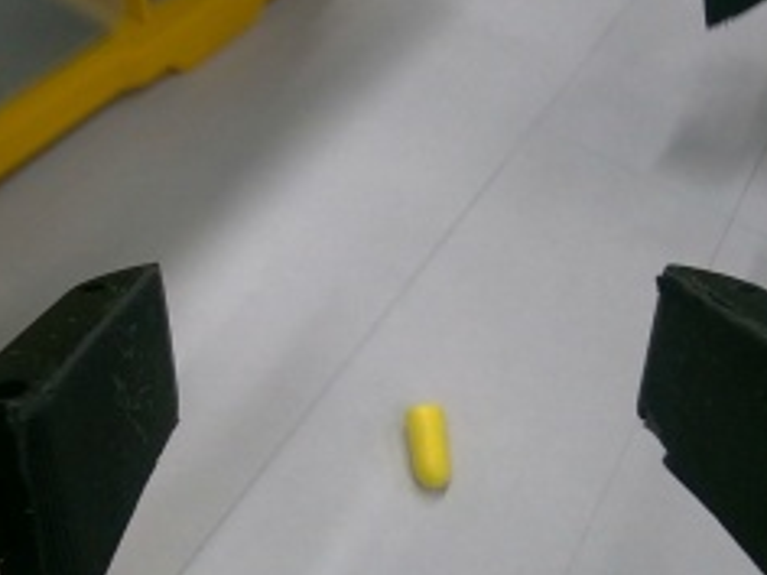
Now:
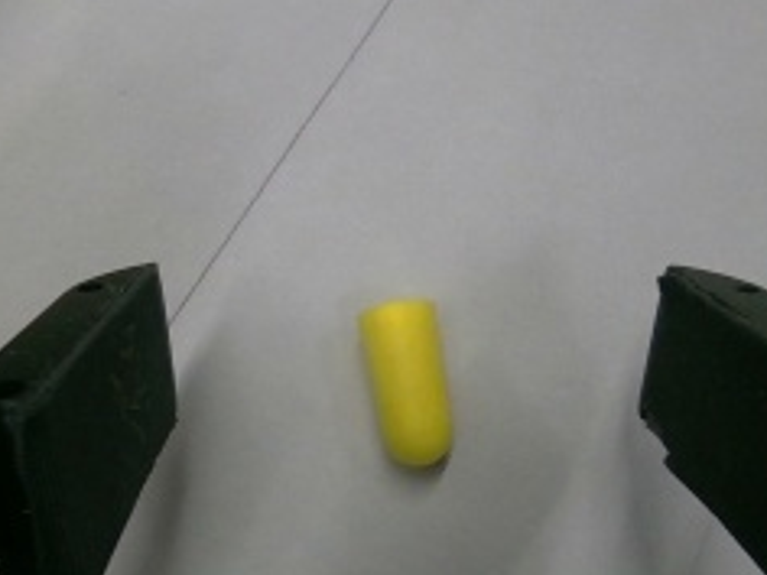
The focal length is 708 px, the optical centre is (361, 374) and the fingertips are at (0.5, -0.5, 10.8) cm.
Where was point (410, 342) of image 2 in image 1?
[432, 422]
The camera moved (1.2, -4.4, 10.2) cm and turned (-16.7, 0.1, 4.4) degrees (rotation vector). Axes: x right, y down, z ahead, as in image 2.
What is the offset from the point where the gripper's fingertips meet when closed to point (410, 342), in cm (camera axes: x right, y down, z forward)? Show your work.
Same point in image 1: (432, 422)
Lens distortion: small
With the camera's turn undone = (432, 422) rotated by (16.7, -0.1, -4.4) degrees = (428, 207)
Disparity in y = 207 - 342 = -135 px
Pixels from centre = 207 - 374 = -167 px
Depth = (focal length * move down - pixels from centre * move ahead) / disparity = (708 * (-4.4) - (-167) * 10.2) / (-135) = (-3115.2 - (-1703.4)) / (-135) = -1411.8 / (-135) = 10.5 cm
Right of the camera = (x - centre x) * depth / focal length = (410 - 361) * 10.5 / 708 = 0.7 cm
Down from the camera = (y - centre y) * depth / focal length = (342 - 374) * 10.5 / 708 = -0.5 cm
From the fingertips = (right, down, depth) - fingertips = (0.7, -0.5, 10.5) - (0.5, -0.5, 10.8) = (0.2, 0.0, -0.3) cm
Between the fingers? yes
